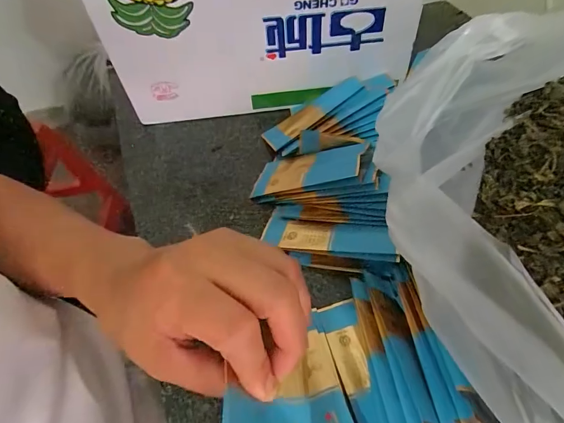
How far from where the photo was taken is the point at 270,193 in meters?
0.36

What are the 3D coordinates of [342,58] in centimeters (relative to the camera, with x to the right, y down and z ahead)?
(7.2, -18.3, 41.6)

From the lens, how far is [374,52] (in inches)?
16.26

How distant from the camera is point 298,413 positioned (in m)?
0.19

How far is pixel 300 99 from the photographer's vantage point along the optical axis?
451mm

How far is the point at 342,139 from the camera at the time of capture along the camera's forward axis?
355 mm

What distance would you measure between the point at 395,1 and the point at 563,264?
0.33 m

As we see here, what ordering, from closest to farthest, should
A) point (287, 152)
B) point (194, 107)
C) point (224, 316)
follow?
point (224, 316) → point (287, 152) → point (194, 107)

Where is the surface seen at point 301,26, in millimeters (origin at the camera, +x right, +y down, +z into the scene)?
(22, -204, 385)

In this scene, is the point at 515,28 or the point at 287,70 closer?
the point at 515,28

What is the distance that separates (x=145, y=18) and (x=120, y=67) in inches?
2.79

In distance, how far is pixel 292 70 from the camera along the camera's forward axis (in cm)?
42.4

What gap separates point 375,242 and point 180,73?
0.959 feet

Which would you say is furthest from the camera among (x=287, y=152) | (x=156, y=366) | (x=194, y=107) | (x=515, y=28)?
(x=194, y=107)

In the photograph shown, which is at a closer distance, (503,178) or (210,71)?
(503,178)

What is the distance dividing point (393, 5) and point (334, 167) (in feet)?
0.65

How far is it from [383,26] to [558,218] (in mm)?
310

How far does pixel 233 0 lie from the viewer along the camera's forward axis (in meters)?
0.35

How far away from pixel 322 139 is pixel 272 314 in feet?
0.77

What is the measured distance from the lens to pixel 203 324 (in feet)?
0.54

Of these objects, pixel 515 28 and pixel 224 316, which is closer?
pixel 224 316

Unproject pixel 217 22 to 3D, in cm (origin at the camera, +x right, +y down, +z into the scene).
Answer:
(-6.6, -19.5, 36.4)

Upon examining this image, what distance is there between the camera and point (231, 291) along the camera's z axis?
0.18m
